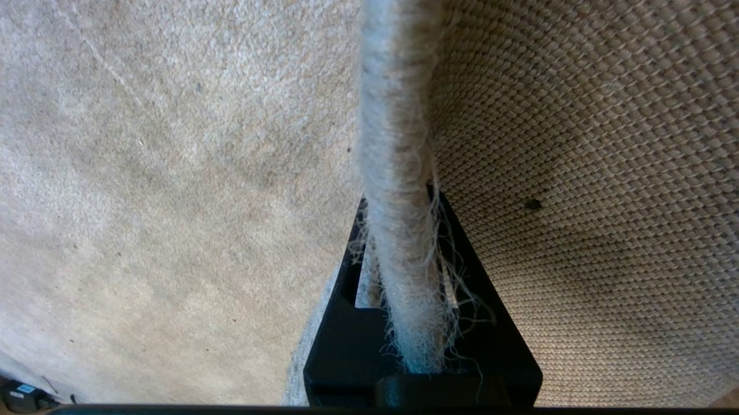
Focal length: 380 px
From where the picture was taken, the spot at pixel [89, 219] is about 34.0cm away.
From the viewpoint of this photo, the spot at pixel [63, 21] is 20.7cm away.
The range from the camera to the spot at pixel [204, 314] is 40.2cm.
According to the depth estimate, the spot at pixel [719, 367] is 19.0cm from the camera.
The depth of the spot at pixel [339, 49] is 17.5cm.
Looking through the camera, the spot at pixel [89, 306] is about 48.2cm away.
